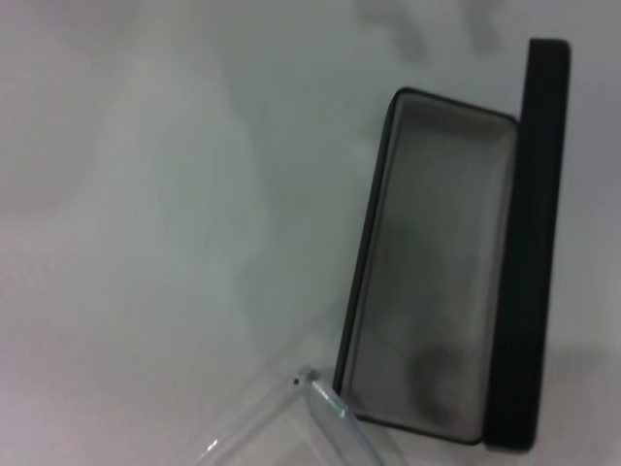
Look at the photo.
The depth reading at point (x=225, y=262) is 0.269 metres.
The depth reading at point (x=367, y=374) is 0.271 metres.
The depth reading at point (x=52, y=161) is 0.266 metres.
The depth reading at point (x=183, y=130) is 0.283 metres.
